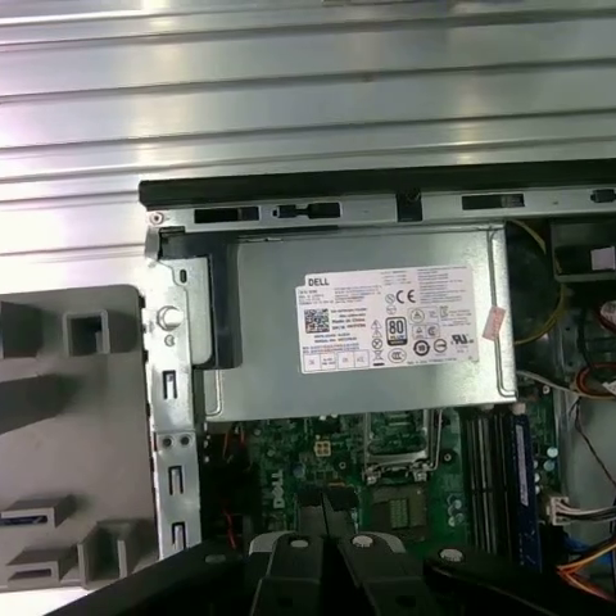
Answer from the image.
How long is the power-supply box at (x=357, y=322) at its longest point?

11.7 centimetres

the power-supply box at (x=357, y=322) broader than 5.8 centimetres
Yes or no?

yes

